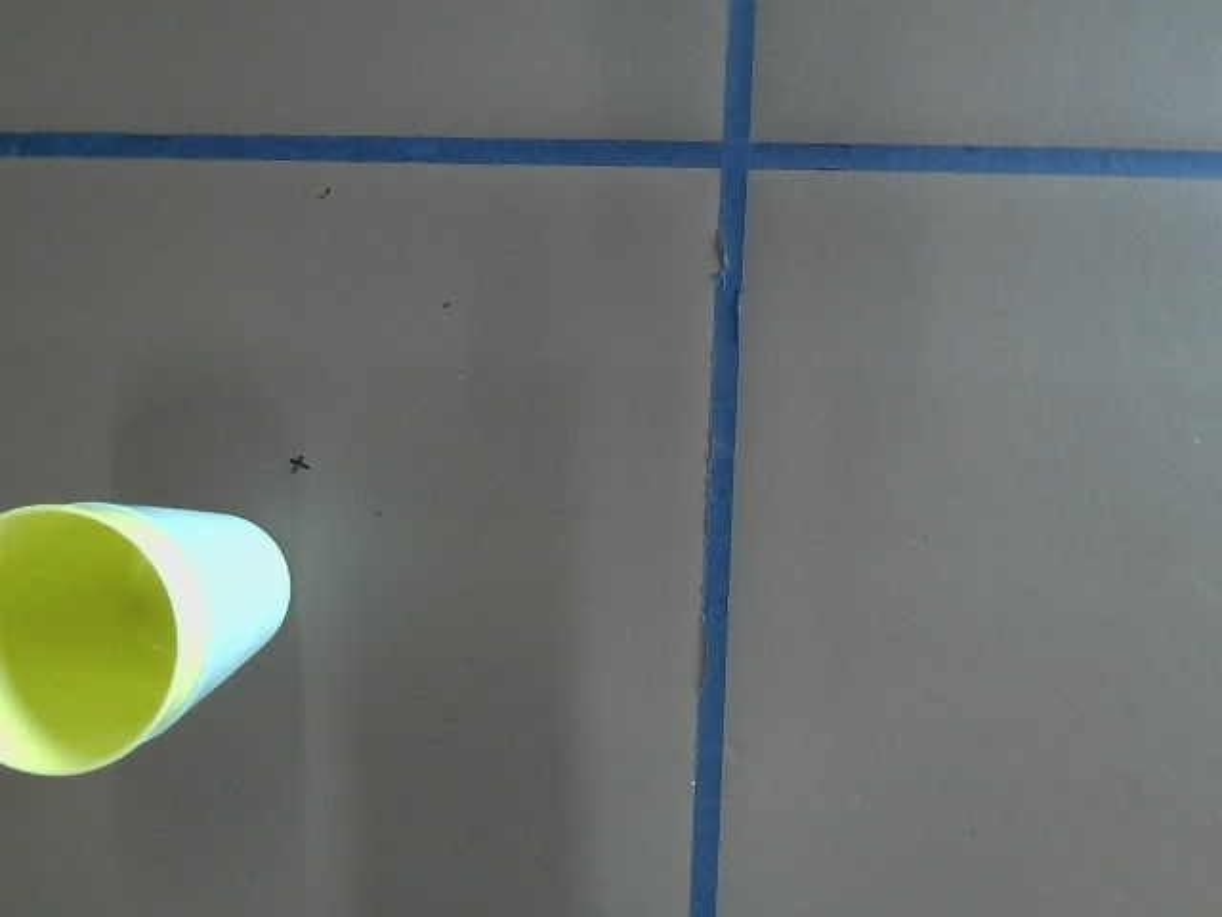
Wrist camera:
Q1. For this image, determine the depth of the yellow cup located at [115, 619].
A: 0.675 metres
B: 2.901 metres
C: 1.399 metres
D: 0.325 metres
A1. D

